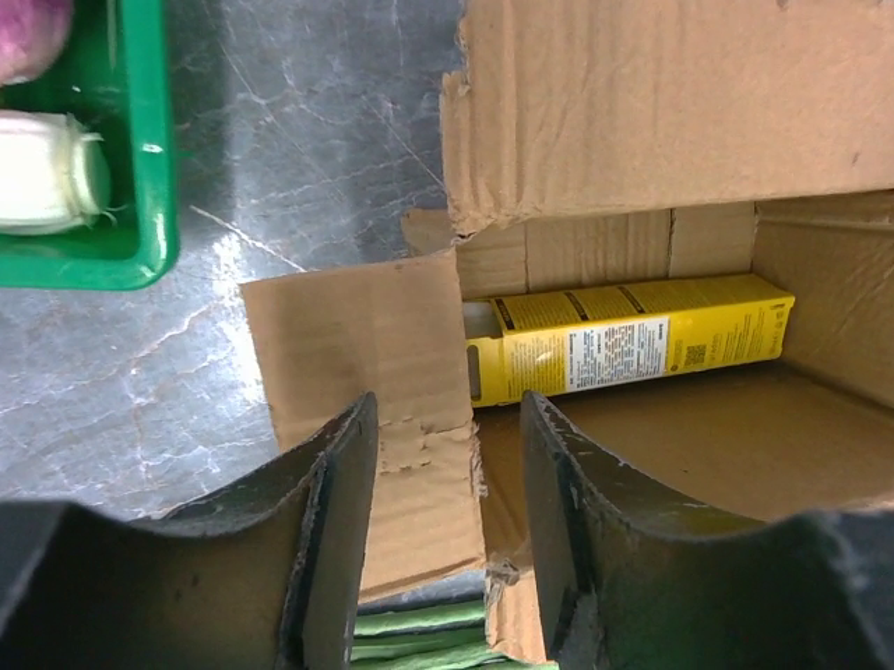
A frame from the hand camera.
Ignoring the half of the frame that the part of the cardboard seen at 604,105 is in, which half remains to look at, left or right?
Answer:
Left.
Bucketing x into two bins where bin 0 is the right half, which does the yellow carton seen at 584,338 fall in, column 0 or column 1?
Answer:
Column 0.
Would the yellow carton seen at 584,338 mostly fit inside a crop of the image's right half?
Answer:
Yes.
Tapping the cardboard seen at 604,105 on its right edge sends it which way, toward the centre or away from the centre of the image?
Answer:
Toward the centre.
